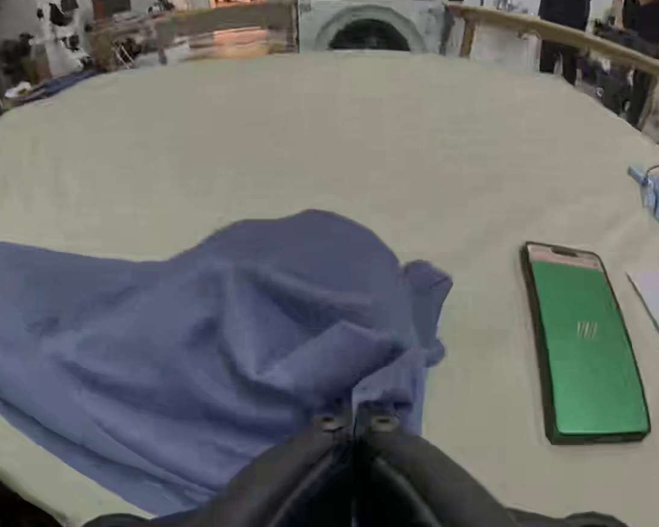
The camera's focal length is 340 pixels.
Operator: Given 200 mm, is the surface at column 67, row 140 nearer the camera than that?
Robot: Nope
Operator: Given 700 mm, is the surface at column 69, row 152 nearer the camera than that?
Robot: Yep
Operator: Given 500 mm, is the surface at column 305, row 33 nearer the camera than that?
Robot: Nope
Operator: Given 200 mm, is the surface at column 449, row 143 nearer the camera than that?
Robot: Nope
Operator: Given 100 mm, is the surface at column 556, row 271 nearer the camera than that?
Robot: Nope
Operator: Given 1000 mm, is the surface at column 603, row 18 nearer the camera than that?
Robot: Nope
